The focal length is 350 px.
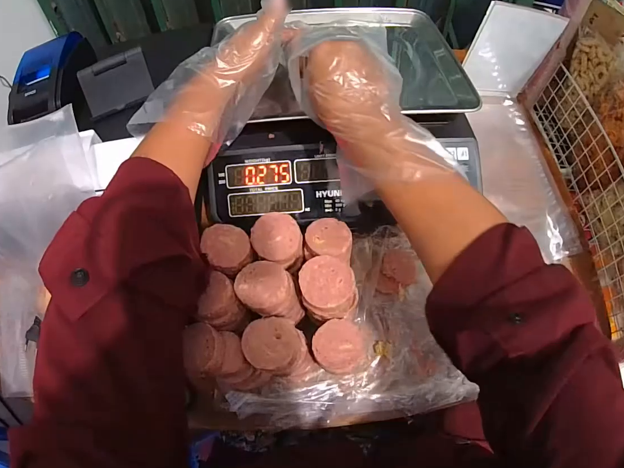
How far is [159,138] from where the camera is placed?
0.240 m

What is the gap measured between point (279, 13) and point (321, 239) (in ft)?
0.714

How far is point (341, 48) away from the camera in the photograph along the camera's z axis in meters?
0.269

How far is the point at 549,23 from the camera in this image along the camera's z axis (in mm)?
340

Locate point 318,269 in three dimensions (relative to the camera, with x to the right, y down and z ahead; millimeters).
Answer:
(5, 29, 285)

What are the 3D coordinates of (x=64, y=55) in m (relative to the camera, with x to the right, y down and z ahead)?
(-0.341, -0.242, 0.339)

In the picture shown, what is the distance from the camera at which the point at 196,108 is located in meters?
0.249

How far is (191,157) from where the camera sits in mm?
245

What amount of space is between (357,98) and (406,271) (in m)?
0.205

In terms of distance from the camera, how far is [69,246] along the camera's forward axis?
0.175m

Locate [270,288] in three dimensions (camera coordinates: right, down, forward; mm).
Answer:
(-33, 44, 275)

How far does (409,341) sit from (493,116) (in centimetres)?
39.6

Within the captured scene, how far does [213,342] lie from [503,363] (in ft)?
0.709

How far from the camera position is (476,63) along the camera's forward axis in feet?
1.751

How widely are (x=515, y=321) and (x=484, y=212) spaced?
3.72 inches

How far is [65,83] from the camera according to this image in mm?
349

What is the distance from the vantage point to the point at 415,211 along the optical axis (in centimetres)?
25.1
